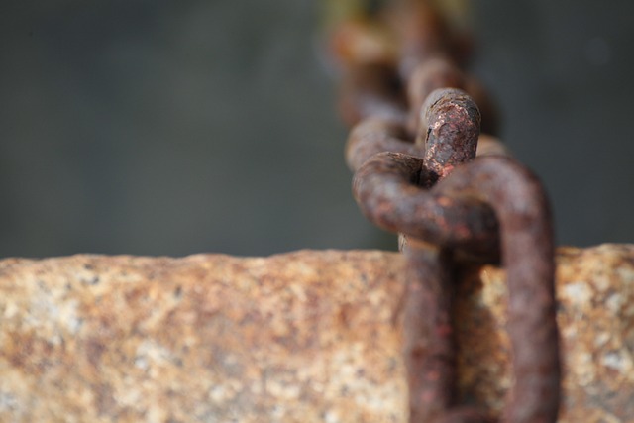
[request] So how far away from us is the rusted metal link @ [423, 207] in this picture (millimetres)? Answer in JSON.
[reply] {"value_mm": 238}
